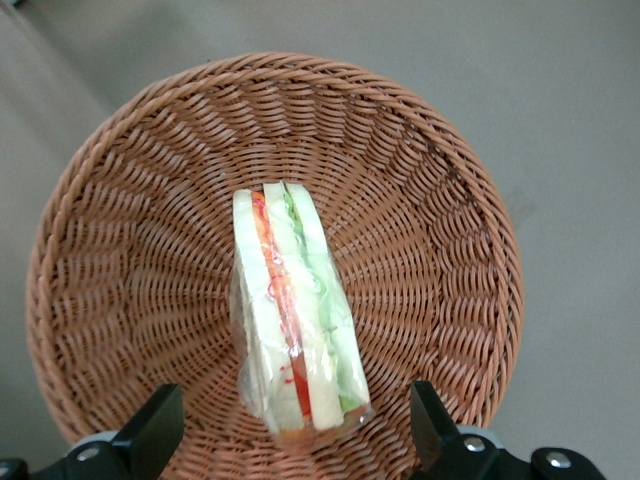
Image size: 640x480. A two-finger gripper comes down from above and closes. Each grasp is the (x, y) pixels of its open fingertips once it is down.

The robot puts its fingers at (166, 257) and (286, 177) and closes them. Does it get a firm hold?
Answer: No

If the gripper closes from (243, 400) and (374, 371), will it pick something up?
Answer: Yes

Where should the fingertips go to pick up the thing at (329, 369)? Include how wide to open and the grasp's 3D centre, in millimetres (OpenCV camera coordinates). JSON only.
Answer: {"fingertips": [[230, 367], [376, 343]], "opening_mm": 73, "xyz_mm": [-10, 54, 192]}

